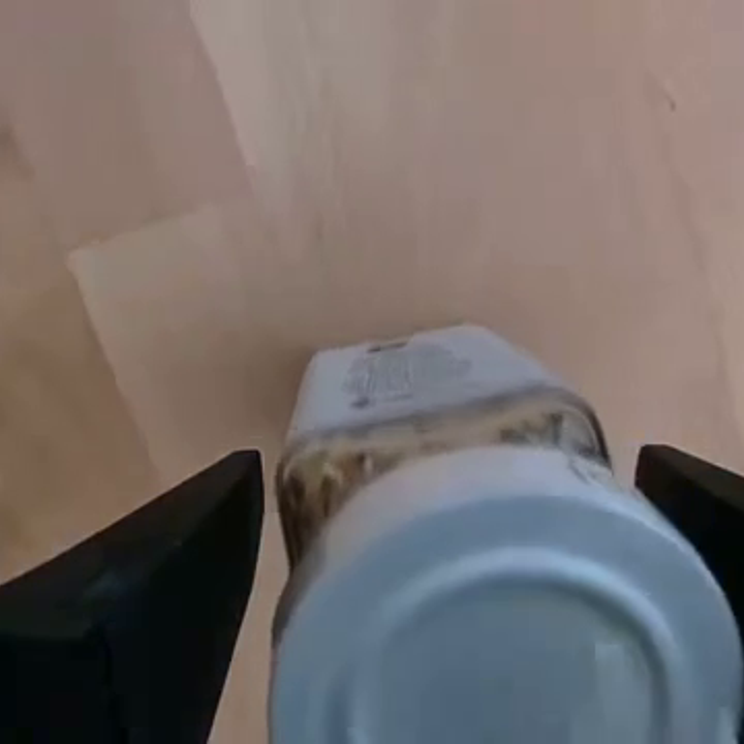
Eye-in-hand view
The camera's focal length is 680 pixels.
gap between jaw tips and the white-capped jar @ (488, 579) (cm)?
4.8 centimeters away.

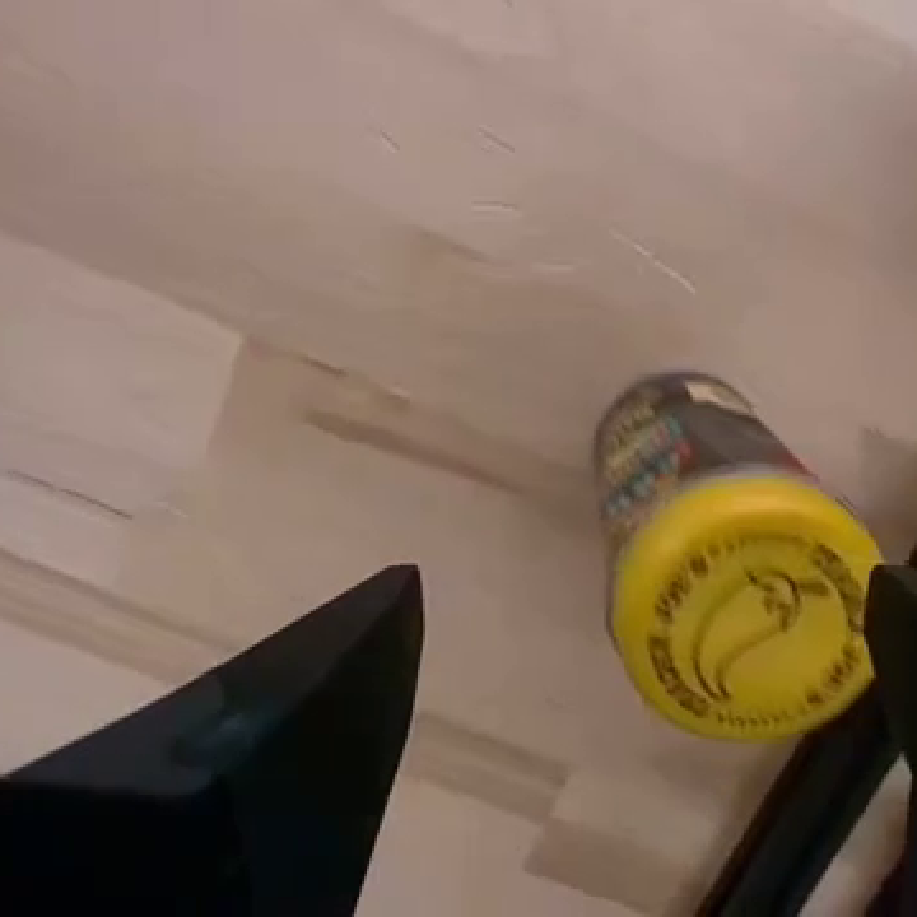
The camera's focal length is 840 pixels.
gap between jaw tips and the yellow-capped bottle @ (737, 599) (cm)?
4.9 centimeters away.

